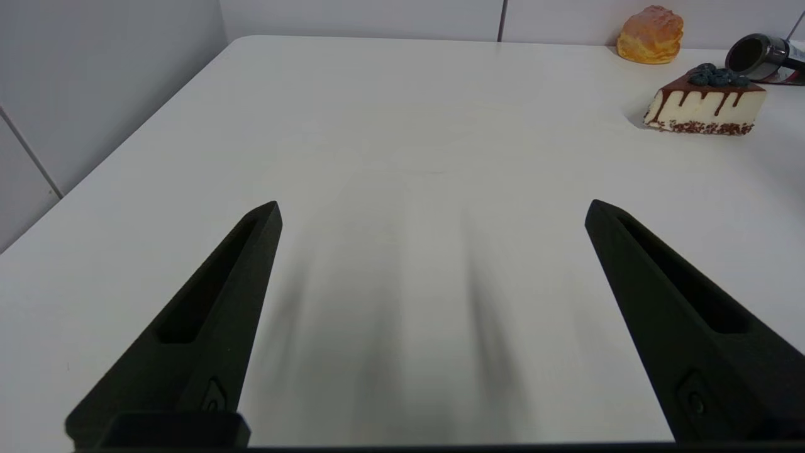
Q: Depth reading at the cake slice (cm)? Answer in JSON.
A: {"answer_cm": 36.5}
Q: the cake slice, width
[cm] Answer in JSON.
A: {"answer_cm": 9.1}
